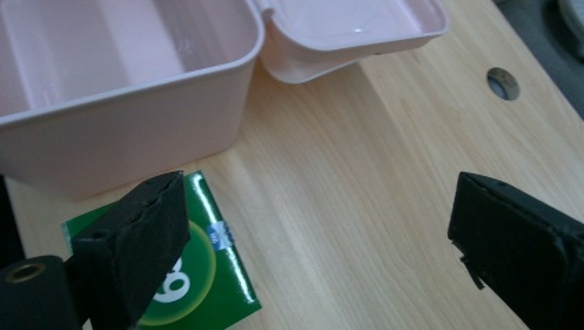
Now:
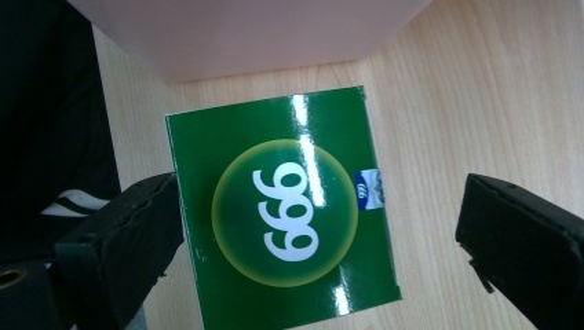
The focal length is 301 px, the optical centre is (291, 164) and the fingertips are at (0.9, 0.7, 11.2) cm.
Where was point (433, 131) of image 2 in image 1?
[295, 185]
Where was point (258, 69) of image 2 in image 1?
[148, 173]
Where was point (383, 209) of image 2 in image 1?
[233, 246]
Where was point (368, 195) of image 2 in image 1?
[219, 240]
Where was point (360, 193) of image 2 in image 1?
[213, 239]
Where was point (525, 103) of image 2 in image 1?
[356, 150]
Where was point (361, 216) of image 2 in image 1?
[217, 255]
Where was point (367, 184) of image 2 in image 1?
[217, 233]
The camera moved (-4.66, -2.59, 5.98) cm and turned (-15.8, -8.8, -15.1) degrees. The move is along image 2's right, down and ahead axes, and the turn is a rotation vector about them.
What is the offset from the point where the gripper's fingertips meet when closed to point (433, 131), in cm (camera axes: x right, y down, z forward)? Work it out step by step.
In image 1: (295, 185)
Lens distortion: small
Without the rotation = (295, 185) rotated by (15.8, 8.8, 15.1) degrees = (347, 108)
Disparity in x = 347 - 433 = -86 px
Pixels from centre = 347 - 291 = 56 px
Depth = (focal length × move right - pixels from centre × move ahead) / disparity = (301 × (-4.66) - 56 × 5.98) / (-86) = (-1402.66 - 334.88) / (-86) = -1737.54 / (-86) = 20.2 cm
Right of the camera = (x - centre x) × depth / focal length = (433 - 291) × 20.2 / 301 = 9.5 cm
Down from the camera = (y - centre y) × depth / focal length = (131 - 164) × 20.2 / 301 = -2.2 cm
From the fingertips = (right, down, depth) - fingertips = (9.5, -2.2, 20.2) - (0.9, 0.7, 11.2) = (8.6, -2.9, 9.0) cm
Is that point where the fingertips would close? no
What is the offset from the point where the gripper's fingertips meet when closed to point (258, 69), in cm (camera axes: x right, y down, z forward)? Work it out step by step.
In image 1: (148, 173)
Lens distortion: small
Without the rotation = (148, 173) rotated by (15.8, 8.8, 15.1) degrees = (209, 59)
Disparity in x = 209 - 258 = -49 px
Pixels from centre = 209 - 291 = -82 px
Depth = (focal length × move right - pixels from centre × move ahead) / disparity = (301 × (-4.66) - (-82) × 5.98) / (-49) = (-1402.66 - (-490.36)) / (-49) = -912.3 / (-49) = 18.6 cm
Right of the camera = (x - centre x) × depth / focal length = (258 - 291) × 18.6 / 301 = -2.0 cm
Down from the camera = (y - centre y) × depth / focal length = (69 - 164) × 18.6 / 301 = -5.9 cm
From the fingertips = (right, down, depth) - fingertips = (-2.0, -5.9, 18.6) - (0.9, 0.7, 11.2) = (-2.9, -6.6, 7.4) cm
Is that point where the fingertips would close? no
